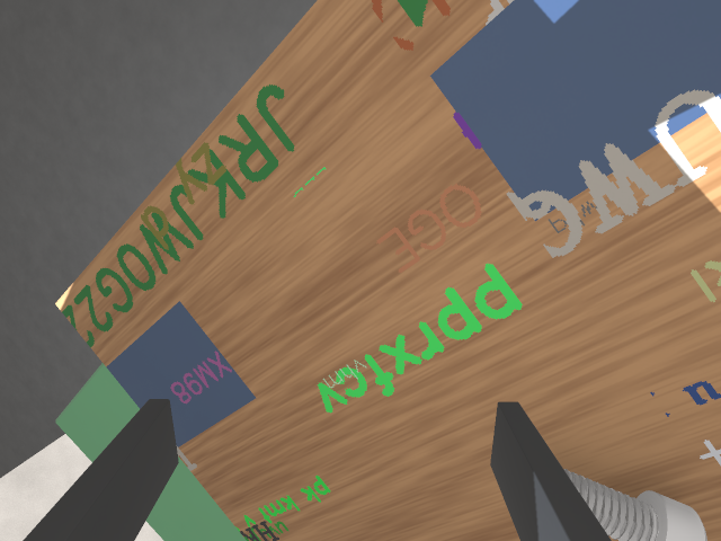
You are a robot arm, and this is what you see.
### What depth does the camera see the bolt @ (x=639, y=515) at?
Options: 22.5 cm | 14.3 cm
14.3 cm

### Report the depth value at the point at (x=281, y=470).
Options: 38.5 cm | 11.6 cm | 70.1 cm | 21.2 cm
21.2 cm

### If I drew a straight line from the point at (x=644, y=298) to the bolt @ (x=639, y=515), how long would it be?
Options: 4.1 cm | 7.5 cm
7.5 cm

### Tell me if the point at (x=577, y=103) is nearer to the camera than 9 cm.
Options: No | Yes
No

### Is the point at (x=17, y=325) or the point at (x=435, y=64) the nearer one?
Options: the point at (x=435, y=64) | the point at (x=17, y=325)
the point at (x=435, y=64)

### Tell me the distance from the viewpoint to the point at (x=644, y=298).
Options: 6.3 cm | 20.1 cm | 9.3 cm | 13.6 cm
13.6 cm

